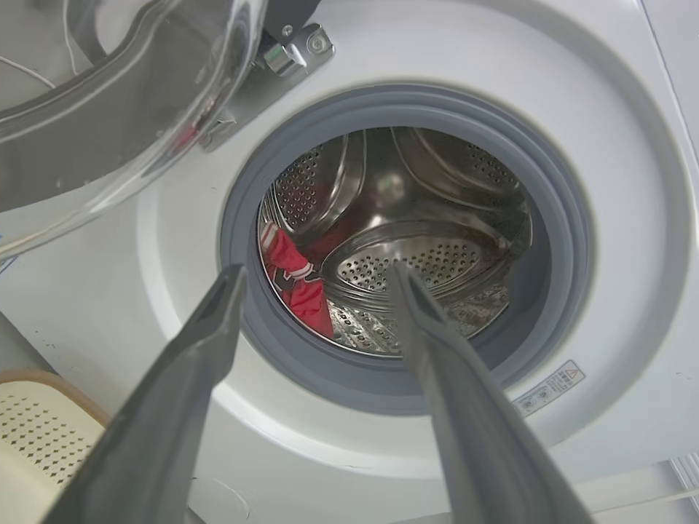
From the camera, how far is the spot at (560, 450)? Measure in centimeters.
37.6 centimeters.
Give me the range from the camera to the spot at (416, 50). Measure in centimeters.
26.7 centimeters.
I need to know: is the spot at (483, 128) nearer the camera than the spot at (410, 231) is? True or false?
True.
